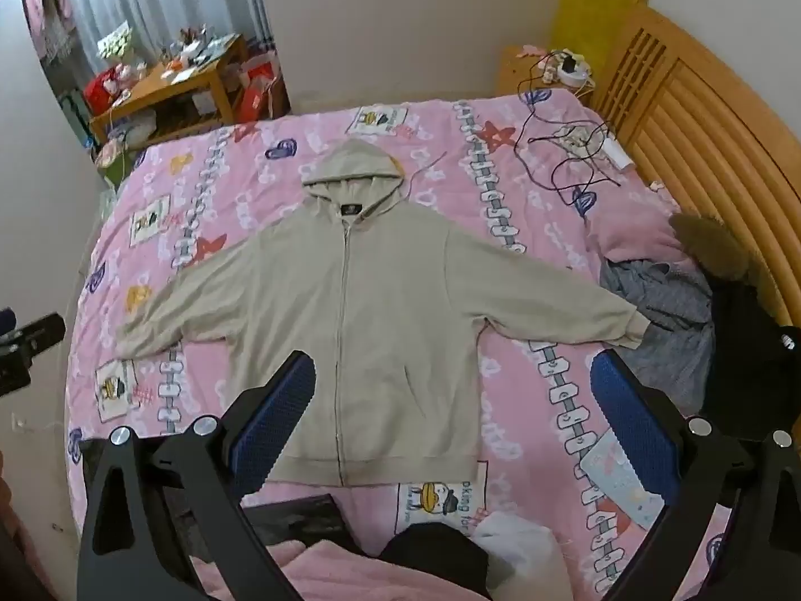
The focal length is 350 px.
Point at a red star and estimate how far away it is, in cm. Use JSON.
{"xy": [494, 138], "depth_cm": 107.6}
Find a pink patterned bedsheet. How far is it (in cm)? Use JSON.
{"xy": [196, 194], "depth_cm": 92.6}
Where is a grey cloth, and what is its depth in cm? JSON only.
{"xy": [672, 359], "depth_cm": 64.0}
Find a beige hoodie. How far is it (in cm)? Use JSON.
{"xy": [365, 281], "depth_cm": 80.3}
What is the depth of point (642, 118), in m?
1.067
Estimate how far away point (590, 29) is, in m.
1.261
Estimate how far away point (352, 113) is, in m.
1.153
